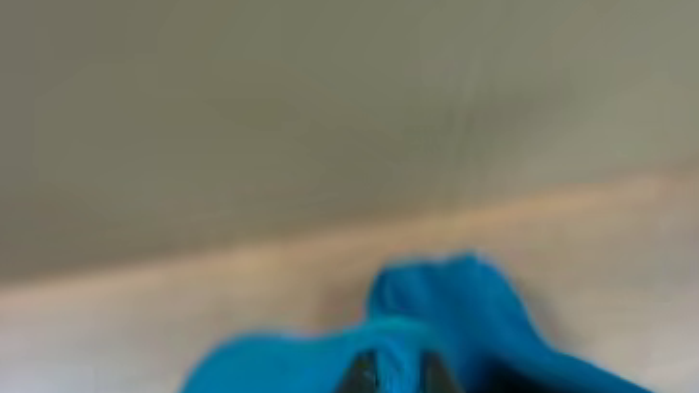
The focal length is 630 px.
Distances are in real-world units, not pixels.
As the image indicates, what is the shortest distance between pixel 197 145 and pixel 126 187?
64 mm

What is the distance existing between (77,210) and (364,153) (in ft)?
0.659

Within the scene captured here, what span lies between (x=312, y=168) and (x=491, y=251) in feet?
0.572

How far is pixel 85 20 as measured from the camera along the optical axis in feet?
1.011

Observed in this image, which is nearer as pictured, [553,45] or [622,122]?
[553,45]

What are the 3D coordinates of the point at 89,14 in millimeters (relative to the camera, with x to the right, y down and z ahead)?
(-124, -87, 305)

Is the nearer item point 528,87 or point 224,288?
point 528,87

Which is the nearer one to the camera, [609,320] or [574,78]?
[574,78]

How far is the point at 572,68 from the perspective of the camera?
409mm

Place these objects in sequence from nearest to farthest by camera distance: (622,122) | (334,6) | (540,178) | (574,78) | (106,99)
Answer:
(334,6)
(106,99)
(574,78)
(622,122)
(540,178)

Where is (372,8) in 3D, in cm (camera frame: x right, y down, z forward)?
(1.3, -10.1, 33.2)

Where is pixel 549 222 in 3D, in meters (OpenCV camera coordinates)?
(0.175, 0.023, 0.535)

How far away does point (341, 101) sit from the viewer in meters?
0.396

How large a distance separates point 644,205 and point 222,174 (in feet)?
1.201

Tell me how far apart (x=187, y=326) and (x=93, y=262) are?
0.090 meters

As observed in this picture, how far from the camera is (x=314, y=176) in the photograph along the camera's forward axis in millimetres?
463

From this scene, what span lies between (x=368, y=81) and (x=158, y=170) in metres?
0.152

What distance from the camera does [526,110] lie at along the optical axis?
44.2 cm

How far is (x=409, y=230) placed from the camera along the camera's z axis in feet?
1.761

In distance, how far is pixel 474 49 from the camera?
1.227 ft

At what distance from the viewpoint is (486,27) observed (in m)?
0.360

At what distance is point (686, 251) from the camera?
515 millimetres

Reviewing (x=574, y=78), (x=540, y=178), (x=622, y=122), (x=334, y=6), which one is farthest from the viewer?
(x=540, y=178)
